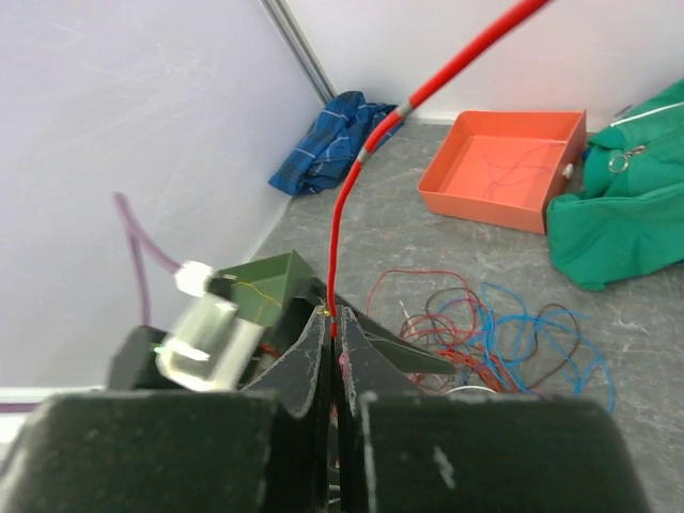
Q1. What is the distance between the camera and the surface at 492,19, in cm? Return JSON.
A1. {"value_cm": 61.7}

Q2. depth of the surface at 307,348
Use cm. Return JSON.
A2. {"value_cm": 10.2}

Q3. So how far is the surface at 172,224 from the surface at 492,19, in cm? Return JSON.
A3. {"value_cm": 64.3}

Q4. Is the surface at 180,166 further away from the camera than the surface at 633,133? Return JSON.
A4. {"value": true}

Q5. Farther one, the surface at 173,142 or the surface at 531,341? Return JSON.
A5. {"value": "surface at 173,142"}

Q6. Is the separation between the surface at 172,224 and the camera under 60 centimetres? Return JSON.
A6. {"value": false}

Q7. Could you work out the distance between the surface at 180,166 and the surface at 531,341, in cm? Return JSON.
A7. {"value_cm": 65.4}

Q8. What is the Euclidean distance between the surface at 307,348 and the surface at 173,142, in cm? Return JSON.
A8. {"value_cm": 75.1}

